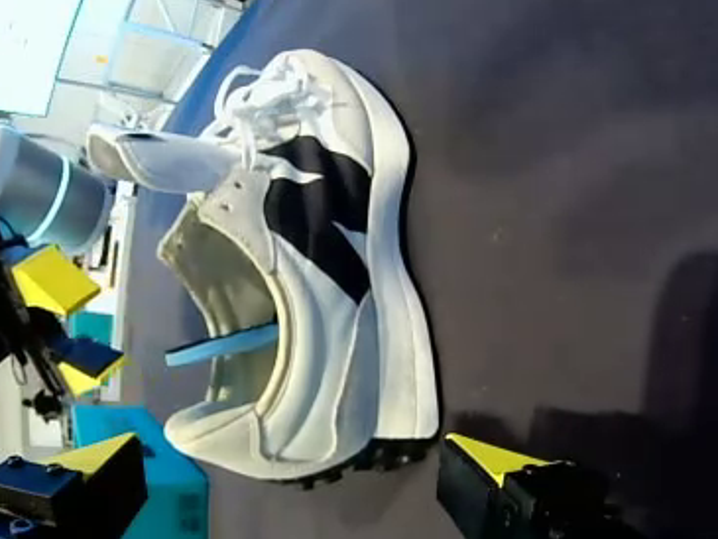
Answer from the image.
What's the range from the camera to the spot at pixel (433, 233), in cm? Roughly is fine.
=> 22
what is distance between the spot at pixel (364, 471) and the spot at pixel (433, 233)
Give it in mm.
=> 144
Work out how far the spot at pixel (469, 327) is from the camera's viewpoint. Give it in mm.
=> 195
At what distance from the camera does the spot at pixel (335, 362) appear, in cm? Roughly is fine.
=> 18
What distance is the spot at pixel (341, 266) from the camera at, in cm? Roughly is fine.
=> 19
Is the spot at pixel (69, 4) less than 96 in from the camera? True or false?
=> True.
